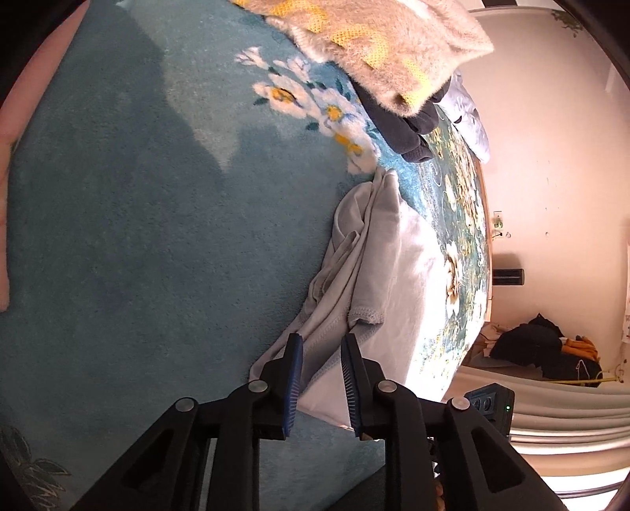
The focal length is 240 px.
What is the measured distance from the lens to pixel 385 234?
0.19 metres

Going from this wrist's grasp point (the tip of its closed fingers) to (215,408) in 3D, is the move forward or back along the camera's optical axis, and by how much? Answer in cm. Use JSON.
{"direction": "back", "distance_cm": 6.4}

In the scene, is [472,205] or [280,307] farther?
[472,205]

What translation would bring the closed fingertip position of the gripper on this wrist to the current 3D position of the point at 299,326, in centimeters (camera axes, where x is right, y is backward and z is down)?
(-1.4, -4.2, 0.1)

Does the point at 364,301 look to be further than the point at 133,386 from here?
Yes

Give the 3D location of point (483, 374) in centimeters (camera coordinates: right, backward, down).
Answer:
(109.7, -124.2, 65.0)

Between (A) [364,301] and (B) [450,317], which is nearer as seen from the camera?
(A) [364,301]

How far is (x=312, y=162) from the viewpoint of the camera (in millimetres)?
189

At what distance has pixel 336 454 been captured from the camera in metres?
0.20

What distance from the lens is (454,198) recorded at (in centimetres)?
49.6

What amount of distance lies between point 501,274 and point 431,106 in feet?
6.41

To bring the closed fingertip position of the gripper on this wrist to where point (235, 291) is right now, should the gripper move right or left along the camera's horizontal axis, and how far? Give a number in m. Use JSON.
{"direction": "left", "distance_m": 0.050}

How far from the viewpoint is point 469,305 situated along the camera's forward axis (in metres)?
0.60

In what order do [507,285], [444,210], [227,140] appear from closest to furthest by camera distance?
[227,140] → [444,210] → [507,285]

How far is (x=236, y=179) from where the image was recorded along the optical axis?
0.464ft

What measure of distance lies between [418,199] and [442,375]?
0.38 meters

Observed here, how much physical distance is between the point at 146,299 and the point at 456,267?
548mm

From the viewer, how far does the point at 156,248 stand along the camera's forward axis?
10.7cm

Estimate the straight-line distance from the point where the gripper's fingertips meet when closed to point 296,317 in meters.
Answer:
0.05

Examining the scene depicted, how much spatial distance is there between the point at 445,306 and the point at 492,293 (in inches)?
76.12

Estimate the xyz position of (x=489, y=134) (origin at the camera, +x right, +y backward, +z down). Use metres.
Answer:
(1.650, -1.598, -1.374)

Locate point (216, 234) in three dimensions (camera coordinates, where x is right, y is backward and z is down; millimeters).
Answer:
(-61, -133, -25)

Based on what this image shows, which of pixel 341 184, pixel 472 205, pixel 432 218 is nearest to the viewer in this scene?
pixel 341 184

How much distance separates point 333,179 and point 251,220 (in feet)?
0.32

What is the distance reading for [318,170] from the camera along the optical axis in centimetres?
19.4

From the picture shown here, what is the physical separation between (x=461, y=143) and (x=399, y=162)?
64.2 centimetres

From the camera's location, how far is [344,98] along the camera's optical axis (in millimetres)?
220
